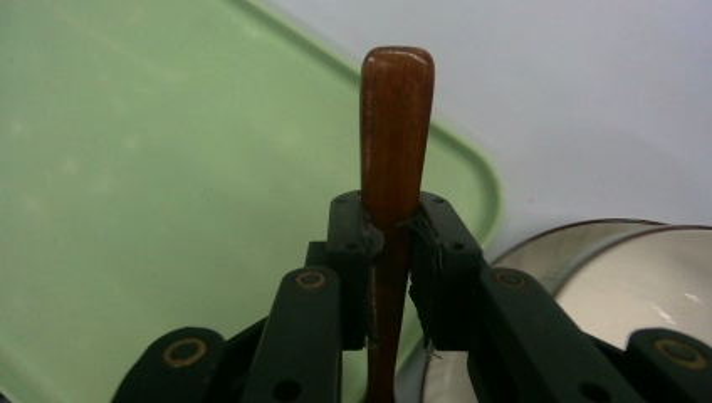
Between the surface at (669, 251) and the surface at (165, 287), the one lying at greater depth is the surface at (165, 287).
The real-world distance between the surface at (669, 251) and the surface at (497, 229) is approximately 2.7 inches.
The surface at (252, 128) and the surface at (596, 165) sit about 7.7 inches from each other.
